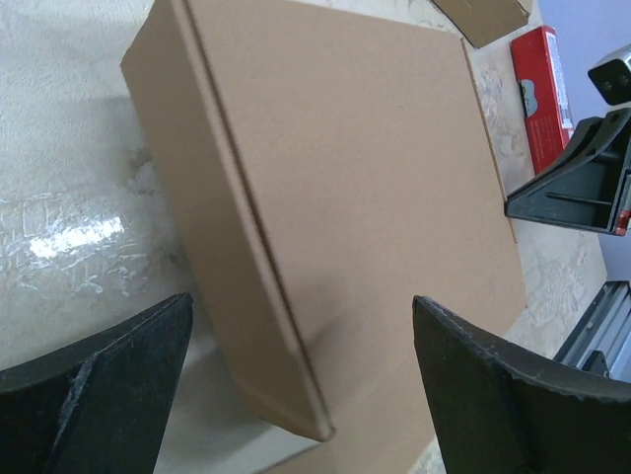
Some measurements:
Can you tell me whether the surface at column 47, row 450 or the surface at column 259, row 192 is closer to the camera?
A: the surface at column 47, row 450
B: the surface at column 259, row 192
A
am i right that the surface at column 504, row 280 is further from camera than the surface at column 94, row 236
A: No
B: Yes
B
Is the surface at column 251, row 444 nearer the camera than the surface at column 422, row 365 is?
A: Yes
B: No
B
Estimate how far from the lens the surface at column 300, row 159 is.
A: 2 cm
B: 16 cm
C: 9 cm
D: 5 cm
B
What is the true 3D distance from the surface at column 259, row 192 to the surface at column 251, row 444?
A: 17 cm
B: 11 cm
A
